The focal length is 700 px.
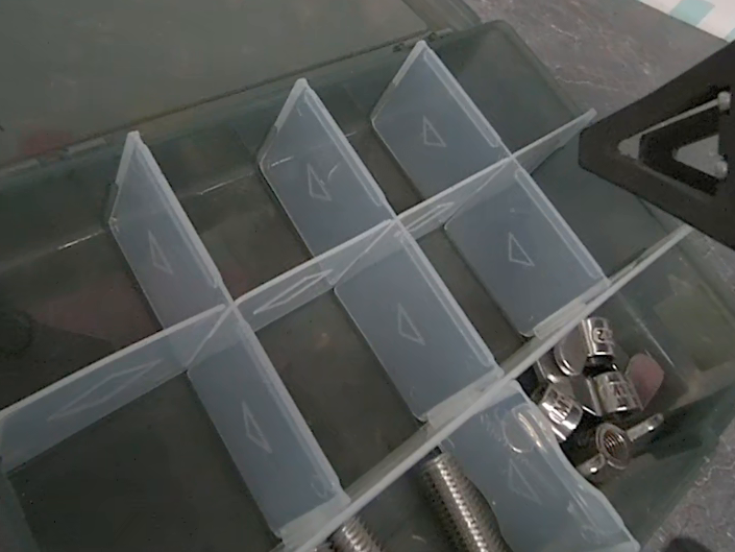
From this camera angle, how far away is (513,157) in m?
0.30

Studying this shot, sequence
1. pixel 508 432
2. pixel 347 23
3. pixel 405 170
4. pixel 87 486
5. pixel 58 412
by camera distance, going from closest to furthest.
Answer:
pixel 58 412
pixel 87 486
pixel 508 432
pixel 405 170
pixel 347 23

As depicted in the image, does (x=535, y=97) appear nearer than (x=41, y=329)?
No

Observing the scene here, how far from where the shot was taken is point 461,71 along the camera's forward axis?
0.38 m

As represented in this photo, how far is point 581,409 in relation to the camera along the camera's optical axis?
319 mm

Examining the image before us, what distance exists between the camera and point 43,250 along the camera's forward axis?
0.799 ft

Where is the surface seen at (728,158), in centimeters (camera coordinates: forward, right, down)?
(23.8, 11.5, -3.7)

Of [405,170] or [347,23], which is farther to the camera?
[347,23]

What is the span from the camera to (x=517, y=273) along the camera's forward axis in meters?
0.32

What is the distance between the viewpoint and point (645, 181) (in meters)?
0.27

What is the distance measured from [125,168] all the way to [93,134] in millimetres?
62

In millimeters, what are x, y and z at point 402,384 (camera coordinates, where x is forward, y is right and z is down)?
(285, 12, 38)

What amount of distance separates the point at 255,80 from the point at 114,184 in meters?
0.12

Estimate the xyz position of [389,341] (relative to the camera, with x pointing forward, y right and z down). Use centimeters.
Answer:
(28.2, 0.7, 2.2)

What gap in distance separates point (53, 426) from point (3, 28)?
6.76 inches

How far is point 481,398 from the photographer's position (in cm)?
24.0

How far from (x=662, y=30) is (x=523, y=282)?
0.32 m

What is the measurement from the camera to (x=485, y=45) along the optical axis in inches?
14.48

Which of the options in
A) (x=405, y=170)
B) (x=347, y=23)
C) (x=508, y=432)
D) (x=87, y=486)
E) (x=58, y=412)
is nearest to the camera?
(x=58, y=412)

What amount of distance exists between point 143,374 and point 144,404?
26 mm

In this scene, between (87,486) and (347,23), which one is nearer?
(87,486)

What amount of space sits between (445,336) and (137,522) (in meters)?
0.12

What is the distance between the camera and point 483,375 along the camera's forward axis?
0.25 m
